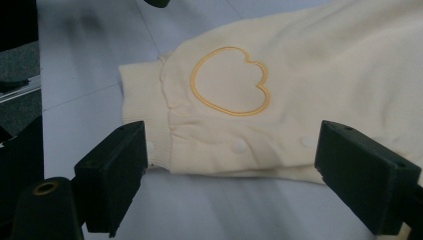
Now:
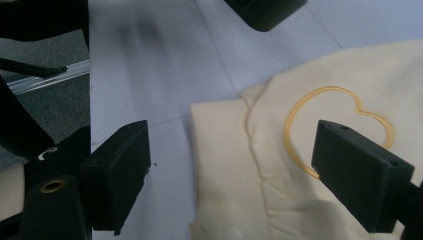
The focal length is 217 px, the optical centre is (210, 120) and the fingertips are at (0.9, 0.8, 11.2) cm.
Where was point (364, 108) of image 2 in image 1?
[251, 59]
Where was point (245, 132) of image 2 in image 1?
[160, 80]
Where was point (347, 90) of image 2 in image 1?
[240, 48]
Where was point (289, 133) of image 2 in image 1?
[194, 80]
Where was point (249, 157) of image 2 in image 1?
[161, 96]
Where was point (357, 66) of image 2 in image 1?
[247, 32]
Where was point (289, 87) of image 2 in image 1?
[195, 49]
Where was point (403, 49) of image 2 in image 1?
[281, 19]
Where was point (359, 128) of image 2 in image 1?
[246, 73]
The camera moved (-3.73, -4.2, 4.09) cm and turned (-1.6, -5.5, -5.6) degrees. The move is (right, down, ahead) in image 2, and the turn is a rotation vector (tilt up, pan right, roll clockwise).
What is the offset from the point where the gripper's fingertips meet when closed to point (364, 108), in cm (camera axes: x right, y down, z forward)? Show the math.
Match in image 1: (251, 59)
Lens distortion: small
Without the rotation = (251, 59) rotated by (1.6, 5.5, 5.6) degrees = (280, 56)
Parallax in x = 280 − 364 = -84 px
Pixels from centre = 280 − 210 = 70 px
Depth = (focal length × move right − pixels from centre × move ahead) ÷ parallax = (217 × (-3.73) − 70 × 4.09) ÷ (-84) = (-809.41 − 286.3) ÷ (-84) = -1095.71 ÷ (-84) = 13.0 cm
Right of the camera = (x − centre x) × depth ÷ focal length = (364 − 210) × 13.0 ÷ 217 = 9.2 cm
Down from the camera = (y − centre y) × depth ÷ focal length = (108 − 120) × 13.0 ÷ 217 = -0.7 cm
Offset = (right, down, depth) − fingertips = (9.2, -0.7, 13.0) − (0.9, 0.8, 11.2) = (8.3, -1.5, 1.8) cm
Between the fingers? no
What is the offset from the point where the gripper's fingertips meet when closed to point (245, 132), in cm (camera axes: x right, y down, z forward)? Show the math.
Match in image 1: (160, 80)
Lens distortion: small
Without the rotation = (160, 80) rotated by (1.6, 5.5, 5.6) degrees = (186, 71)
Parallax in y = 71 − 132 = -61 px
Pixels from centre = 71 − 120 = -49 px
Depth = (focal length × move down − pixels from centre × move ahead) ÷ parallax = (217 × (-4.2) − (-49) × 4.09) ÷ (-61) = (-911.4 − (-200.41)) ÷ (-61) = -710.99 ÷ (-61) = 11.7 cm
Right of the camera = (x − centre x) × depth ÷ focal length = (245 − 210) × 11.7 ÷ 217 = 1.9 cm
Down from the camera = (y − centre y) × depth ÷ focal length = (132 − 120) × 11.7 ÷ 217 = 0.6 cm
Offset = (right, down, depth) − fingertips = (1.9, 0.6, 11.7) − (0.9, 0.8, 11.2) = (1.0, -0.2, 0.5) cm
Between the fingers? yes
